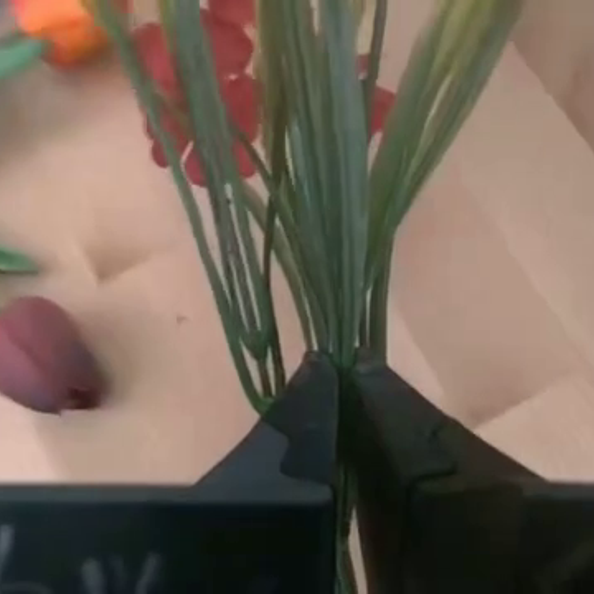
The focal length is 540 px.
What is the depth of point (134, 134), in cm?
21.8
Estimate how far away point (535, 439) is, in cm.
17.6
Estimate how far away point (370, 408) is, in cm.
7.9
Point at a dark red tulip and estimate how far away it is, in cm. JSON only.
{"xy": [32, 355], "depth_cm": 16.9}
